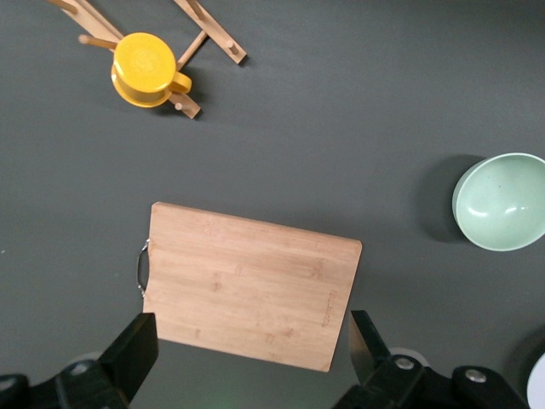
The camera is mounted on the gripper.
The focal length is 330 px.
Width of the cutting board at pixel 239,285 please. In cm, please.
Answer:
32.4 centimeters.
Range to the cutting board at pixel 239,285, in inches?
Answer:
21.0 inches.
